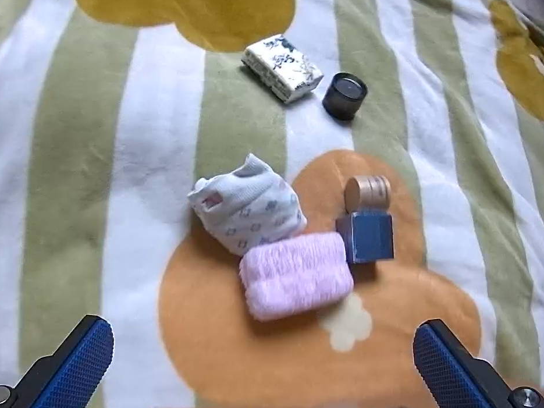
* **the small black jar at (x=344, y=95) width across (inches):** 1.3
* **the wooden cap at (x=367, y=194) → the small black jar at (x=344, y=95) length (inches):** 3.7
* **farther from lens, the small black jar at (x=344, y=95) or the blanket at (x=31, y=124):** small black jar
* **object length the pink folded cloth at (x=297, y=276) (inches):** 3.1
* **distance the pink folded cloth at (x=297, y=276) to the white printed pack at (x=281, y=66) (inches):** 7.1
